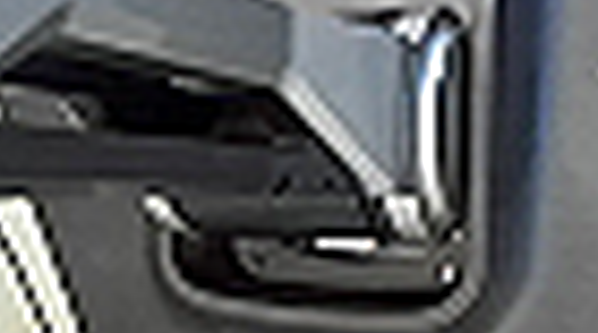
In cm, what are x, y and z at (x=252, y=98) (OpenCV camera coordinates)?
(-2.0, -2.9, 34.3)

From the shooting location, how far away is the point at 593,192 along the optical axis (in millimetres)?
390

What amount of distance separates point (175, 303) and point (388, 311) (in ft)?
0.544

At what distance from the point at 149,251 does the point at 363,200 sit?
0.682 ft

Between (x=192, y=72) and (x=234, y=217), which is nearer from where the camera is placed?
(x=192, y=72)

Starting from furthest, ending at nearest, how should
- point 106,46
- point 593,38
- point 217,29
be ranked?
point 593,38
point 217,29
point 106,46

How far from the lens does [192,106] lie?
0.350 metres

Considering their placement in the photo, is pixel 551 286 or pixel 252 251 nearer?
pixel 551 286

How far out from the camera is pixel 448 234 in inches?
15.38

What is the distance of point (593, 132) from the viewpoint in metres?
0.395

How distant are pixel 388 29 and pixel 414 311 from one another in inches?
5.79

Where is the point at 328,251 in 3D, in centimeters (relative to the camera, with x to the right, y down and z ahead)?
(2.0, 5.7, 50.4)

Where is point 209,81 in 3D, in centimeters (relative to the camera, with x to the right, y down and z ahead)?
(-3.5, -3.3, 31.3)

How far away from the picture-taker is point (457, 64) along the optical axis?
1.258ft

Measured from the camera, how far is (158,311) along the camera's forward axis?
0.523 m

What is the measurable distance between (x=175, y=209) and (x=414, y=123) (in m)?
0.170

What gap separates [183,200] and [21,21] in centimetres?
25.3

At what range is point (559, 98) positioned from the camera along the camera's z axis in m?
0.406

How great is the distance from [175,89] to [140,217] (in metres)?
0.211

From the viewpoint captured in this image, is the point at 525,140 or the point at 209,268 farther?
the point at 209,268

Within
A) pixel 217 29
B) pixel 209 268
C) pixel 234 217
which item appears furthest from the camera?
pixel 209 268

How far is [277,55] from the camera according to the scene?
311 millimetres

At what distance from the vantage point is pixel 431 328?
1.313 feet
